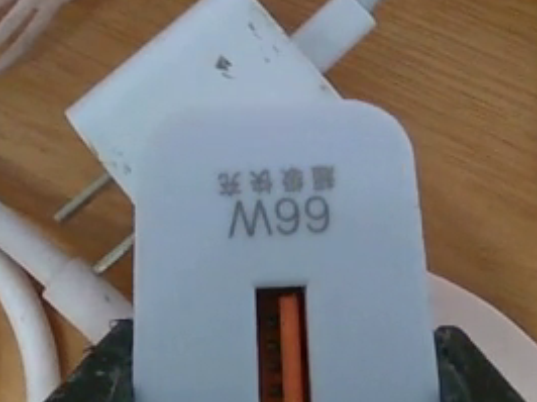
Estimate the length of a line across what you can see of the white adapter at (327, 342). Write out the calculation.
Physical size ~ 2.8 cm
Endpoints: (136, 342), (433, 342)
Size in the image = 433 - 136 = 297 px
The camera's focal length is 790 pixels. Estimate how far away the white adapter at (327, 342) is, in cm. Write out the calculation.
Distance = focal length * physical size / size in the image = 790 * 2.8 / 297 = 7.4 cm
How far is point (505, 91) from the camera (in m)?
0.172
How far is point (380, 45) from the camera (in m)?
0.174
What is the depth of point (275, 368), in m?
0.077
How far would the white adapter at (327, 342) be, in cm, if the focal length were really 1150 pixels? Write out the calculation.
Distance = focal length * physical size / size in the image = 1150 * 2.8 / 297 = 10.8 cm
